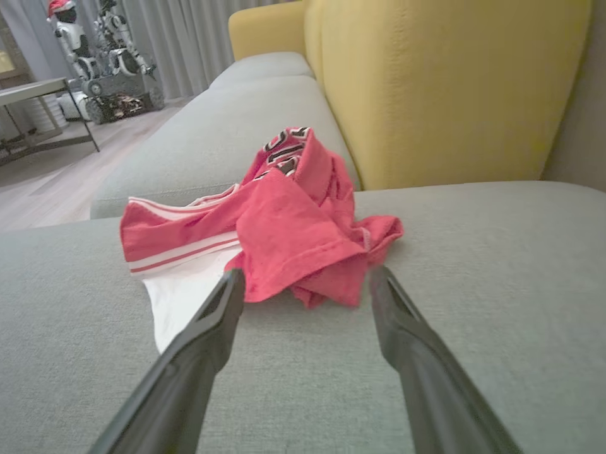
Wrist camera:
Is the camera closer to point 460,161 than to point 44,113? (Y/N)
Y
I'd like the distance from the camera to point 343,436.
about 16.8 centimeters
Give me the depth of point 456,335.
about 21.3 centimeters
